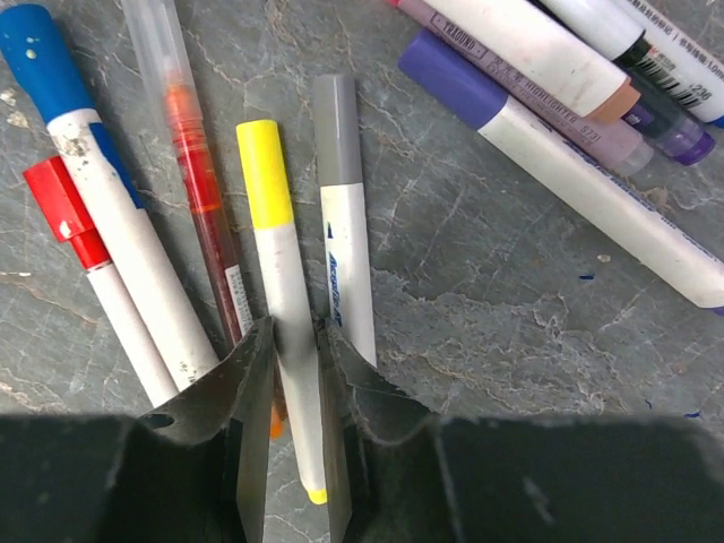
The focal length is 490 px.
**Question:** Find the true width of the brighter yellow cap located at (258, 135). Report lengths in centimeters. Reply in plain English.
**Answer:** Edge to edge, the brighter yellow cap located at (258, 135) spans 1.1 cm.

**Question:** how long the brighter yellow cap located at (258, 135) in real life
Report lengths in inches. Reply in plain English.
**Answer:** The actual length of the brighter yellow cap located at (258, 135) is close to 1.2 in.

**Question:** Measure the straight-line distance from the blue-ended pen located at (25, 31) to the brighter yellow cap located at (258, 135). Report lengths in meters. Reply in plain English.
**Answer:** Measured point to point, the blue-ended pen located at (25, 31) and the brighter yellow cap located at (258, 135) are 0.070 m apart.

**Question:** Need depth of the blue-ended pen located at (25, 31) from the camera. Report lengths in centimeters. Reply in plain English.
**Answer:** The distance from the camera to the blue-ended pen located at (25, 31) is 13.3 cm.

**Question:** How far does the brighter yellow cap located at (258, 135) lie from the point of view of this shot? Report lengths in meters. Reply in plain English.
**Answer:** The depth of the brighter yellow cap located at (258, 135) is 0.138 m.

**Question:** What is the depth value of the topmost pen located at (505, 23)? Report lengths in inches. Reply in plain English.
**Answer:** From the viewpoint of this photo, the topmost pen located at (505, 23) is 4.6 in away.

